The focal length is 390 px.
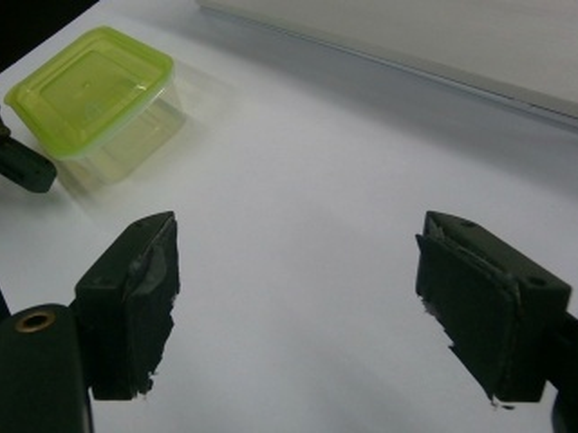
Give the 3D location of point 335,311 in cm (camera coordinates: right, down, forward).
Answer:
(2.3, 4.8, 20.0)

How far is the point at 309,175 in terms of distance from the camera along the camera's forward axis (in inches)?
9.95

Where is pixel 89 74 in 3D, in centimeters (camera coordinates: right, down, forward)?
(-16.3, -11.6, 30.9)

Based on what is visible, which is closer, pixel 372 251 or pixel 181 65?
pixel 372 251

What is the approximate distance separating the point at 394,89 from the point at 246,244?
0.148m

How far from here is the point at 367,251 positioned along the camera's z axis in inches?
8.43

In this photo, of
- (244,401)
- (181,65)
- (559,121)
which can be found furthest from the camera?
(181,65)

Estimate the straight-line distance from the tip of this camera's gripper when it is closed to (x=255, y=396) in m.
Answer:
0.109

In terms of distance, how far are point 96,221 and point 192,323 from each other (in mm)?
123

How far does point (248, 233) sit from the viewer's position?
0.240 m

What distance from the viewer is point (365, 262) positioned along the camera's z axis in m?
0.211

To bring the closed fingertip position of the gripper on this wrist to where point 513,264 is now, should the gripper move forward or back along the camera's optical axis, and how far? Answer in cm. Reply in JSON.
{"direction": "back", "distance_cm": 3.7}

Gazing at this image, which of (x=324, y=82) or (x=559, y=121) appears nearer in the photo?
(x=559, y=121)

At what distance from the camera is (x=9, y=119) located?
39.1 centimetres

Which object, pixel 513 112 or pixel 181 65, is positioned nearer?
pixel 513 112

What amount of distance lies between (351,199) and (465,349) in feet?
0.507

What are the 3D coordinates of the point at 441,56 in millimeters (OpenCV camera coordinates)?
(98, -103, 259)

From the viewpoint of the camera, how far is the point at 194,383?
0.197m

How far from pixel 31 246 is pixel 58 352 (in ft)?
0.903

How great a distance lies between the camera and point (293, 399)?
0.182 metres

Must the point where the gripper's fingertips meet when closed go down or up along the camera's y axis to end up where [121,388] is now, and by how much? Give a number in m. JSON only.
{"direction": "down", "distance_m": 0.024}

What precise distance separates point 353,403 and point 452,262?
11.4 cm

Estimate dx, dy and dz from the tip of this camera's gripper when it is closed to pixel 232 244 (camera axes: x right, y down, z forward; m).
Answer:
(-0.037, 0.009, 0.126)

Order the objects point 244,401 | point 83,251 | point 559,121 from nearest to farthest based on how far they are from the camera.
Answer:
point 244,401
point 559,121
point 83,251

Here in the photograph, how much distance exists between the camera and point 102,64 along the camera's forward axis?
31.3cm

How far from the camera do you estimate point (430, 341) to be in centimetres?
18.2

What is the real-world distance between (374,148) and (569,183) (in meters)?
0.102
